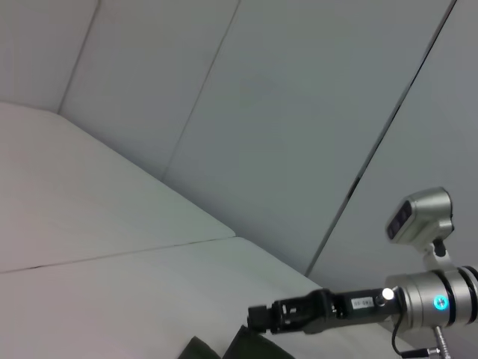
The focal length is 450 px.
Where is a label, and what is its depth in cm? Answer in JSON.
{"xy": [359, 303], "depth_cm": 44.1}
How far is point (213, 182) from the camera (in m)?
0.987
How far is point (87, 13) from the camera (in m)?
1.101
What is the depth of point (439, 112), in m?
0.778
